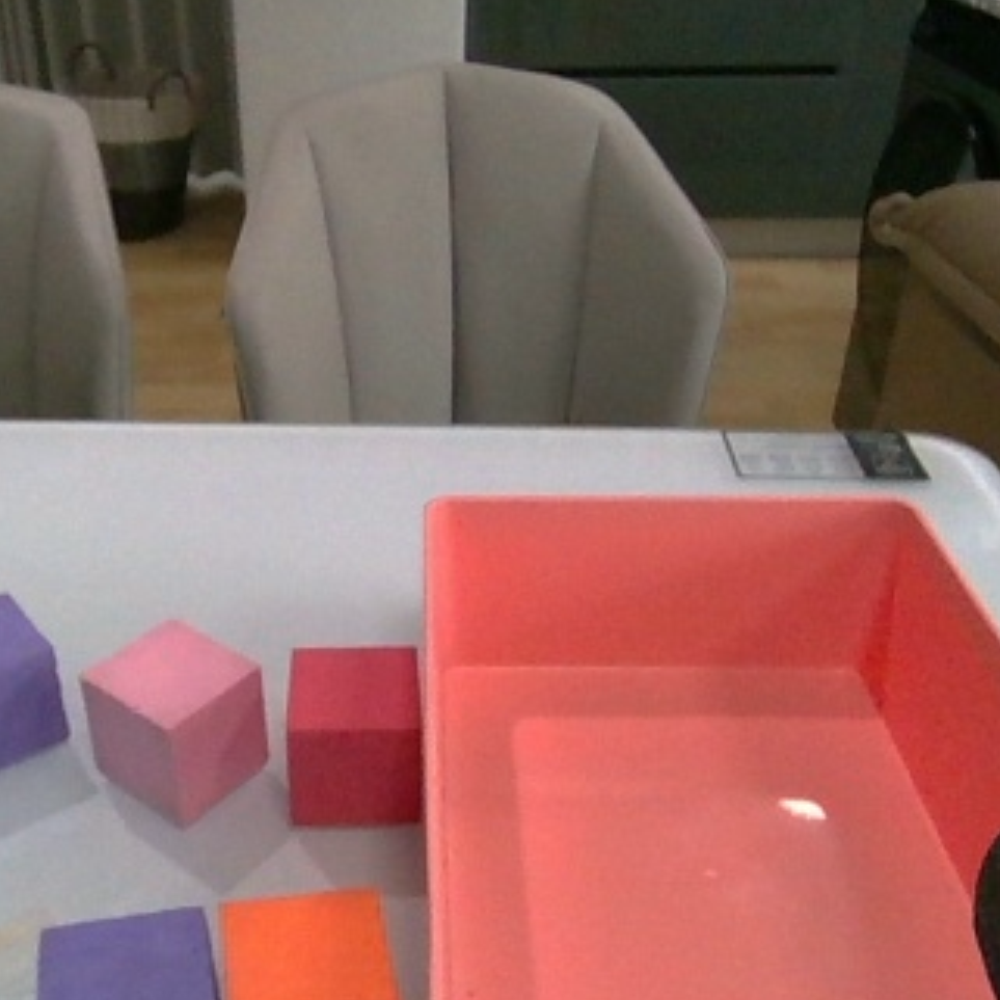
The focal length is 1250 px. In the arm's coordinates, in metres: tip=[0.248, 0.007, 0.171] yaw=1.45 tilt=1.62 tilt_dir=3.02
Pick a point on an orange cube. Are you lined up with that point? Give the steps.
Orange cube: at (309, 973)
Going straight down, the gripper lands: below the image
Gap right in the image ≈ -0.033 m
Gap up in the image ≈ 0.243 m
Image right, in the arm's axes = (cos(yaw), sin(yaw)) = (cos(1.45), sin(1.45)) = (0.121, 0.993)
Image up, in the arm's axes = (-sin(yaw), cos(yaw)) = (-0.993, 0.121)
Move = gap right × image right + gap up × image up = -0.033 × (0.121, 0.993) + 0.243 × (-0.993, 0.121) = (-0.245, -0.003) m
New position = tip + move = (0.248, 0.007) + (-0.245, -0.003) = (0.003, 0.004) m
Length of the move = √((-0.245)² + (-0.003)²) = 0.245 m
Lined up (within 0.02 m)? 0.245 ≥ 0.02, so no
